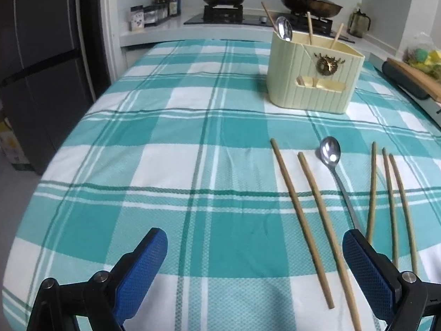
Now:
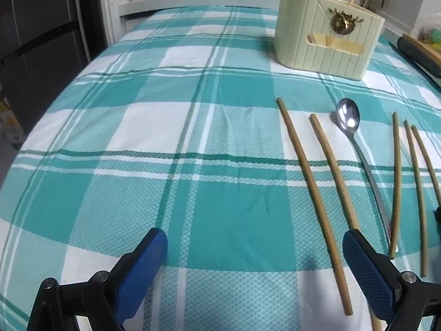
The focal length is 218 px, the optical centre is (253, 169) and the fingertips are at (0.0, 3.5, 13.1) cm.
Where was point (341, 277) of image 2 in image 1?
[324, 281]
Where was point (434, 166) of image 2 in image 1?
[408, 187]
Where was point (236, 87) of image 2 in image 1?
[236, 129]
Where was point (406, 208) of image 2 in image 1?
[379, 226]
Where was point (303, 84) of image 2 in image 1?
[293, 124]
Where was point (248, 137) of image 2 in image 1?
[248, 175]
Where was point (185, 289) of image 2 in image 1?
[207, 292]
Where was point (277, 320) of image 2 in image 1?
[277, 313]
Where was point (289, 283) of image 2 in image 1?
[284, 285]
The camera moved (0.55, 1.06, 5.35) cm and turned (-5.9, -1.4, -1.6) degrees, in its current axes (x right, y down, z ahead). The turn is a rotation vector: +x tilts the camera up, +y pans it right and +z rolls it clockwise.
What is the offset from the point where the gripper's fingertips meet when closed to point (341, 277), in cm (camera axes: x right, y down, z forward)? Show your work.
In image 1: (324, 281)
Lens distortion: too large to triangulate
Estimated depth ≈ 12.9 cm
Right of the camera ≈ 6.1 cm
Down from the camera ≈ 7.6 cm
Offset = (right, down, depth) − fingertips = (6.1, 7.6, 12.9) − (0.0, 3.5, 13.1) = (6.1, 4.1, -0.2) cm
If I closed now, would that point be between the fingertips? no
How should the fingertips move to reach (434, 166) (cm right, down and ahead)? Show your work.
In image 1: (408, 187)
Lens distortion: too large to triangulate
Estimated depth ≈ 21.8 cm
Right of the camera ≈ 24.5 cm
Down from the camera ≈ -0.4 cm
Offset = (right, down, depth) − fingertips = (24.5, -0.4, 21.8) − (0.0, 3.5, 13.1) = (24.5, -3.9, 8.7) cm
If I closed now, would that point be between the fingertips? no
